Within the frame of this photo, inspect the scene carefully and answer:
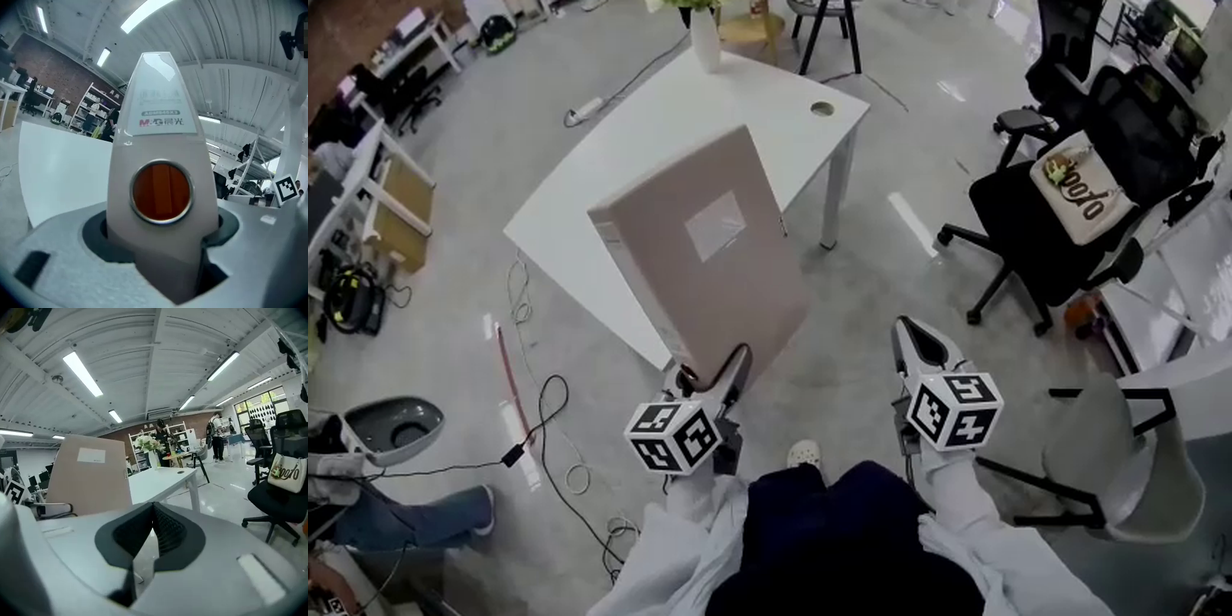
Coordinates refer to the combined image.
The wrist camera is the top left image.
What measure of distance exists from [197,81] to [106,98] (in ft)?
12.080

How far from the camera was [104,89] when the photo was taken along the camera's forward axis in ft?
11.288

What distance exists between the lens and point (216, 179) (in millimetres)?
1311

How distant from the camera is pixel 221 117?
8.225 ft

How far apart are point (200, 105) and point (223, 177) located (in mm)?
2535

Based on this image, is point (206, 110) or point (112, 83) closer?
point (206, 110)

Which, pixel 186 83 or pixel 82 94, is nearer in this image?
pixel 186 83

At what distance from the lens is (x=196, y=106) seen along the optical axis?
2.855m

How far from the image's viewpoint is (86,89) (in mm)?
2982

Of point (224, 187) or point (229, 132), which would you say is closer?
point (224, 187)

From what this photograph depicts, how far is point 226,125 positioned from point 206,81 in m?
2.002

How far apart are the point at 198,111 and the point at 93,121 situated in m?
4.361

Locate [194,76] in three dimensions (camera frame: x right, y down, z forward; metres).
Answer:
(0.967, -1.920, 1.711)

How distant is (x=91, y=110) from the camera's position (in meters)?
3.201

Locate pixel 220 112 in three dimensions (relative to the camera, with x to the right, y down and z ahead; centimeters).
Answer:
(212.9, -135.6, 235.3)

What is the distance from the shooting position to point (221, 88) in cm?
155.8

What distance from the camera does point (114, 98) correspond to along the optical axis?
3691 millimetres
